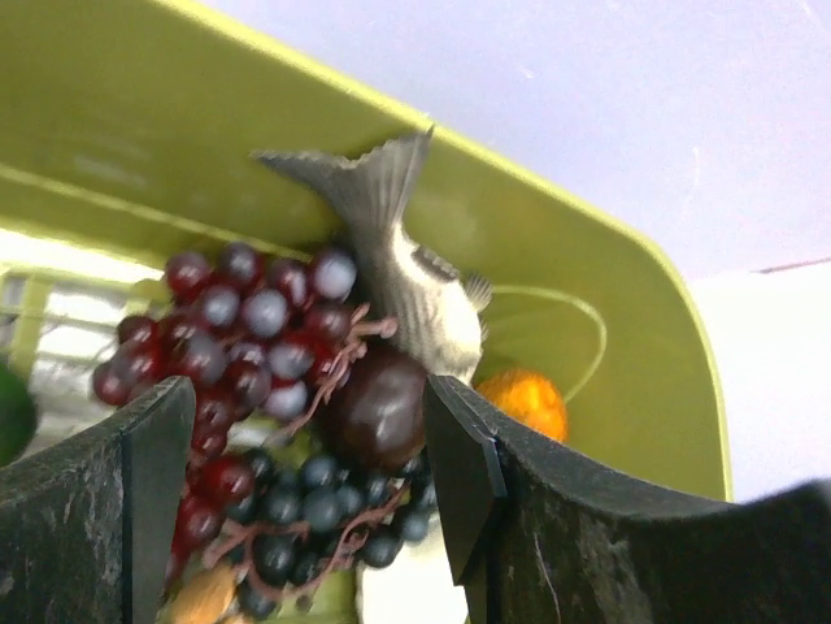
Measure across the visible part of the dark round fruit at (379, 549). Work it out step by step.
Real span: about 1.9 cm
Edges: (370, 565), (392, 530)
Span in pixels = sqrt((392 - 370)^2 + (565 - 530)^2) = 41 px
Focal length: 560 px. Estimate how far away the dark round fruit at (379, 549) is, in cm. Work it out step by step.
Depth = focal length * real span / span in pixels = 560 * 1.9 / 41 = 26.0 cm
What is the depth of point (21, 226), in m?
0.23
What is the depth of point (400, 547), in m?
0.27
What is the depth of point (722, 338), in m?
0.36
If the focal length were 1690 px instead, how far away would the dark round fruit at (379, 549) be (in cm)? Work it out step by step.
Depth = focal length * real span / span in pixels = 1690 * 1.9 / 41 = 78.3 cm
